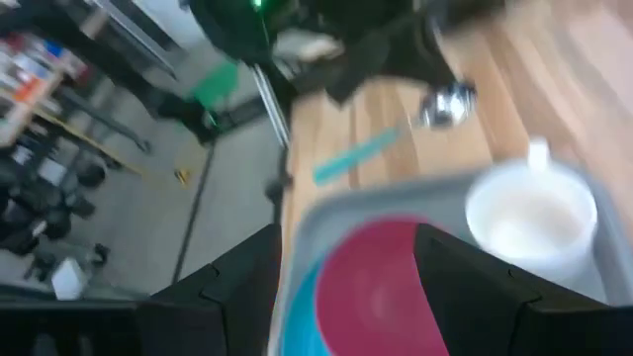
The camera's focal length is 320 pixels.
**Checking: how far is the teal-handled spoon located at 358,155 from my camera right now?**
0.51 metres

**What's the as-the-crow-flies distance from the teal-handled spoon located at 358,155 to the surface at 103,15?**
4.23 metres

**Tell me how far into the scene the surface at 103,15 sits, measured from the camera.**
3.49 metres

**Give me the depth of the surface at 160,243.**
2.34 metres

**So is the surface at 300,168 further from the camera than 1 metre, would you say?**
No

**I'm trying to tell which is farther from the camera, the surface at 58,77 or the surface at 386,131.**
The surface at 58,77

